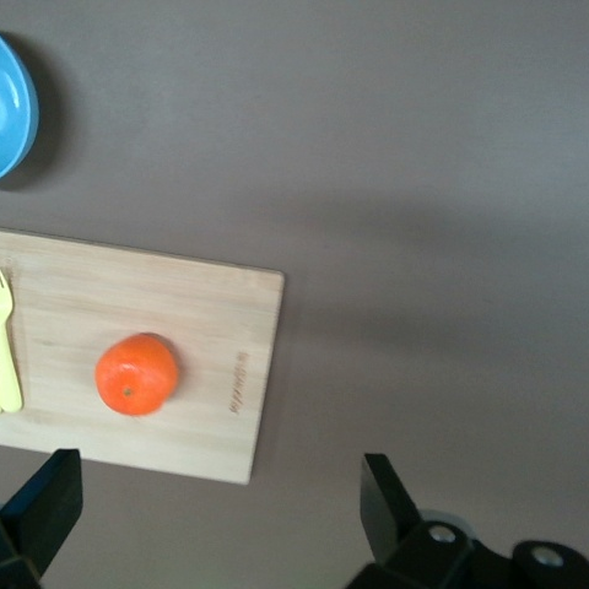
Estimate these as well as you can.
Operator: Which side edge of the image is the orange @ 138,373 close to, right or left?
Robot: left
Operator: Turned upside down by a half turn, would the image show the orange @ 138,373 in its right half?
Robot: yes
